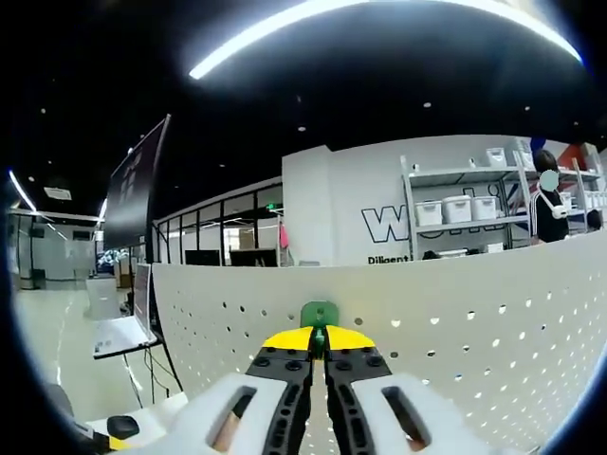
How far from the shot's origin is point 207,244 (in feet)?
14.127

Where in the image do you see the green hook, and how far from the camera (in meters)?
[320, 314], 0.122 meters

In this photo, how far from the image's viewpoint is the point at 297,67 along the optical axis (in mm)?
1435

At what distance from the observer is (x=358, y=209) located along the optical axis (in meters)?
2.626

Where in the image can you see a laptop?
[123,327]

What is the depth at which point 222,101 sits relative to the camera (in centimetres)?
175.9

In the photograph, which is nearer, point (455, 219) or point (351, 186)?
point (455, 219)

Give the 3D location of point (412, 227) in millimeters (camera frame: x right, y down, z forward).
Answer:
(941, -56, 1780)

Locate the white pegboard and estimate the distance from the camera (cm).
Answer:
(455, 332), 9.5 cm

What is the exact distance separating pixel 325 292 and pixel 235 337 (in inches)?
4.43

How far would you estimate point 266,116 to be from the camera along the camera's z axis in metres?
2.127

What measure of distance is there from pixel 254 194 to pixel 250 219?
50.1 centimetres

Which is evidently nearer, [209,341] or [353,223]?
[209,341]

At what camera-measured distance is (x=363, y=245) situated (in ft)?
8.445

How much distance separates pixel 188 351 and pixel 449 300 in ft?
1.049

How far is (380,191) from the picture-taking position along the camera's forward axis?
2.525 meters

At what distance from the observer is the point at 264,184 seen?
12.247 feet

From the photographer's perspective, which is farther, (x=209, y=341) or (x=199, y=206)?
(x=199, y=206)

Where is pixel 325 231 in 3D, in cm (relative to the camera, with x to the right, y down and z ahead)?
(14.4, -1.4, 257.3)

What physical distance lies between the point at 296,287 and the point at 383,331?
6.9 cm
